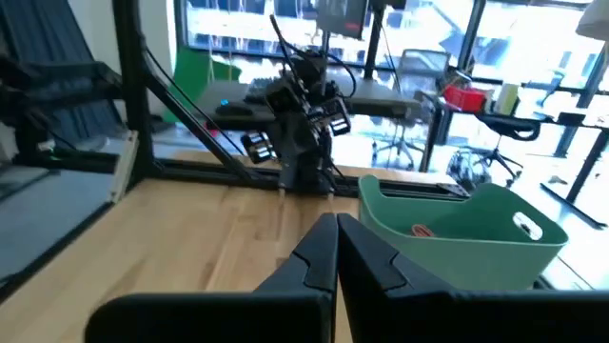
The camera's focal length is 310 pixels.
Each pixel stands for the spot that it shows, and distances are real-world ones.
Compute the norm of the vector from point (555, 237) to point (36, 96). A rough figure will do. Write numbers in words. Ninety-six centimetres.
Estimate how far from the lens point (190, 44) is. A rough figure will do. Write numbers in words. Three hundred twenty-seven centimetres.
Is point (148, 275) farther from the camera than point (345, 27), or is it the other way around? Point (345, 27).
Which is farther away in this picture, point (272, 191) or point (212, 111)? Point (212, 111).
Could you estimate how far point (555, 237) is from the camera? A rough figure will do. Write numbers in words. Forty-two centimetres.
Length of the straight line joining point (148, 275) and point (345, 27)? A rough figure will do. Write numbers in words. One hundred centimetres.
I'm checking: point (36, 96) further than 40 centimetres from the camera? Yes.
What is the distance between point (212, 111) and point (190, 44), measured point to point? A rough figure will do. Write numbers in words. Two hundred seventy-five centimetres.
